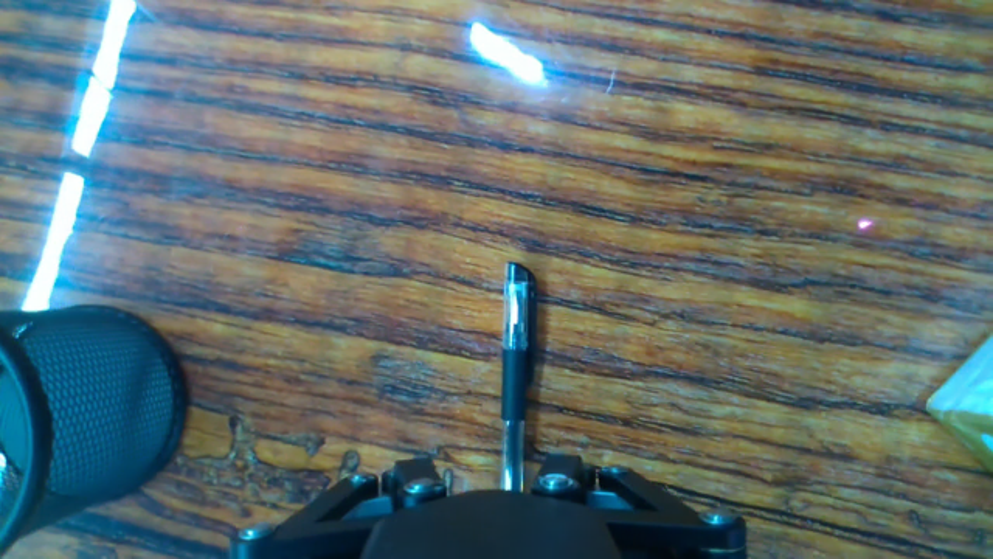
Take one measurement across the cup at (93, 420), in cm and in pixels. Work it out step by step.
Physical size ≈ 8.0 cm
Edges: (93, 306), (93, 503)
Size in pixels = 503 - 306 = 197 px
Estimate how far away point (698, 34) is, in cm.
30.2
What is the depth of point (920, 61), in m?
0.299
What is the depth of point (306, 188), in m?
0.303
